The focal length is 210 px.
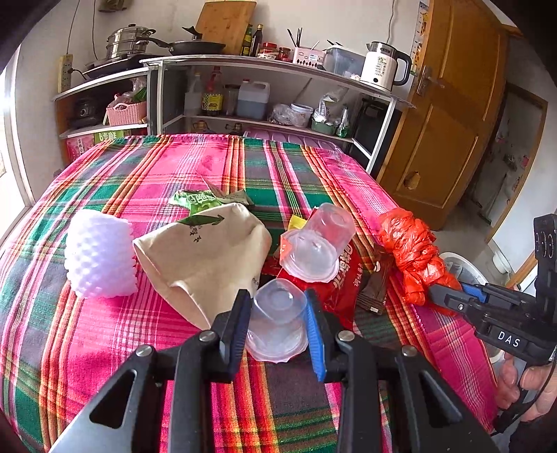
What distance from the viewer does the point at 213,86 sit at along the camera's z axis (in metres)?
0.867

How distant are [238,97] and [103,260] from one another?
111.9cm

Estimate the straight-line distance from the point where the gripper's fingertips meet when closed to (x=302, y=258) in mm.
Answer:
33

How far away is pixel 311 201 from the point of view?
26.7cm

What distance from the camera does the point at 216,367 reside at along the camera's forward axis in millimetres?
64

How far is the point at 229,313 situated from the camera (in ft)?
0.308

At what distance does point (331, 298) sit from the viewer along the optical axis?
5.55 inches

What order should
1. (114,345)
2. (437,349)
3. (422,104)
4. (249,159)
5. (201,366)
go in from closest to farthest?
(201,366) < (114,345) < (437,349) < (249,159) < (422,104)

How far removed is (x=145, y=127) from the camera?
30.11 inches

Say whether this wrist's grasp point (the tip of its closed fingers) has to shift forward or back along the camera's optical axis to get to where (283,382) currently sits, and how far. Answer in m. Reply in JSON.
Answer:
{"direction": "back", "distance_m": 0.019}

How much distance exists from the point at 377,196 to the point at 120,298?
36.1cm

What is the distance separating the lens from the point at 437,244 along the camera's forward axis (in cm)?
121.3

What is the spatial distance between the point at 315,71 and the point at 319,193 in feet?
2.260

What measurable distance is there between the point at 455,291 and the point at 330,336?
0.146 m

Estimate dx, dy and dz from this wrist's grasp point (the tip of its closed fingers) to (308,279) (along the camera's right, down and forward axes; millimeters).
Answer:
(22, -9, 8)

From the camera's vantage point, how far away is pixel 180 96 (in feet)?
2.852

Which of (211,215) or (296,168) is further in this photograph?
(296,168)

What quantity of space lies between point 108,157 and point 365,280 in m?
0.433

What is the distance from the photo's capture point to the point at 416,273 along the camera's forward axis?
16.4 centimetres

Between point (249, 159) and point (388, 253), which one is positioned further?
point (249, 159)

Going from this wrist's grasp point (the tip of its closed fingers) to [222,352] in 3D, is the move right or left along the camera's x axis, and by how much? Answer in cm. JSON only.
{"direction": "left", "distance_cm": 2.0}

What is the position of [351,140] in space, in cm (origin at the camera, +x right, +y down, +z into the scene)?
(43.8, -56.6, 107.6)

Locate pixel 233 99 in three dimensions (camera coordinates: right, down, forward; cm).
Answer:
(-22.3, -75.5, 96.1)

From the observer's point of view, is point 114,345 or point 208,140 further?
point 208,140

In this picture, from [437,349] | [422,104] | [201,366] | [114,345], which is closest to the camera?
[201,366]

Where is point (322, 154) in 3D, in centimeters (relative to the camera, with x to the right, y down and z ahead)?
(9.6, -17.3, 40.5)

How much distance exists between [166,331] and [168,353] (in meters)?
0.060
